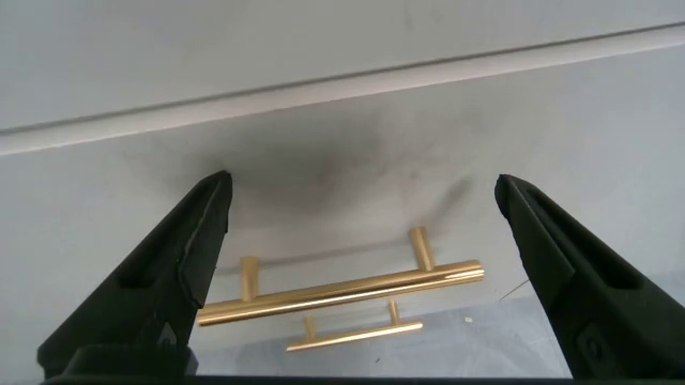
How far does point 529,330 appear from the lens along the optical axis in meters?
0.560

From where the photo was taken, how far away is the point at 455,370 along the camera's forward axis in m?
0.543

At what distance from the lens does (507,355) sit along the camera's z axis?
1.793 ft
